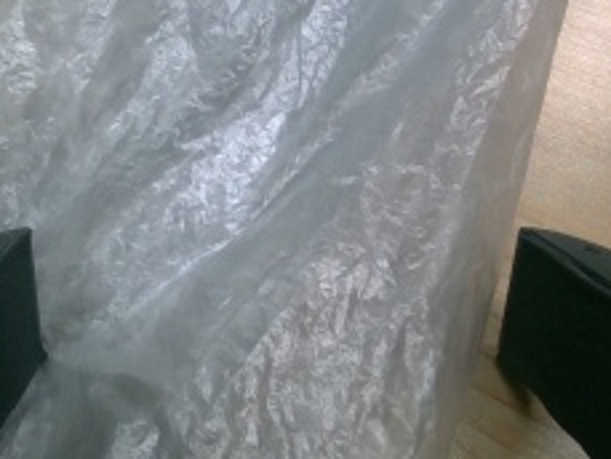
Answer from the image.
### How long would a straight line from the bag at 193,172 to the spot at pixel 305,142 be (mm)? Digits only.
24

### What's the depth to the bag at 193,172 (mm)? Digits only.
117

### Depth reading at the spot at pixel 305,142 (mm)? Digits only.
123

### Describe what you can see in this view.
A crinkled, see-through plastic bag or sheet fills most of the view, with light shining off its wrinkles. Some of a light brown, wood-like surface shows on the right. Two dark gripper fingers come in from the left and right edges.

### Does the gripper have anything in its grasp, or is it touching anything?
It isn't gripping anything, though the left finger may be touching the wrinkled plastic.

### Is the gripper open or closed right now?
It is open.

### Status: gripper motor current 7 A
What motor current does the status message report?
The reported gripper motor current is 7 A.

